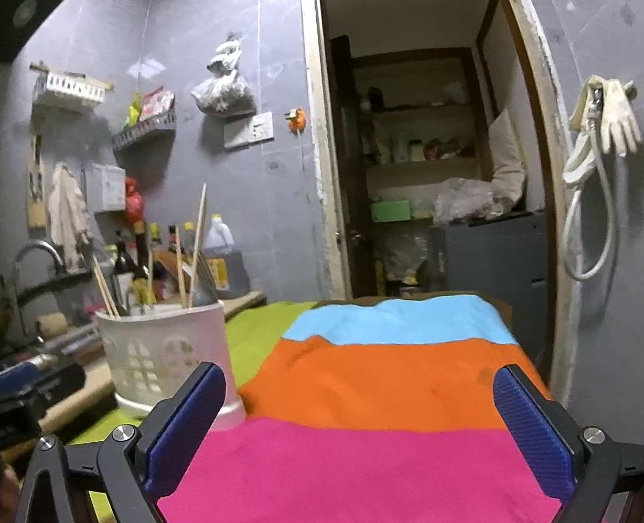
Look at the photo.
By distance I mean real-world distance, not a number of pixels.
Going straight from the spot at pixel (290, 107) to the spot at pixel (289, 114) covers 4.2 cm.
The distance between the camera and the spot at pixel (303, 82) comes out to 87.5 cm.
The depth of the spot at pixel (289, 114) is 87.5 cm.
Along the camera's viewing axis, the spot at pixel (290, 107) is 89.6 cm out.
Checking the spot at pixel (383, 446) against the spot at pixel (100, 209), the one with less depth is the spot at pixel (383, 446).
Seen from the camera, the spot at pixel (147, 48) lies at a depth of 100.6 cm.
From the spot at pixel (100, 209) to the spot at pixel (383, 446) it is 107.4 cm.
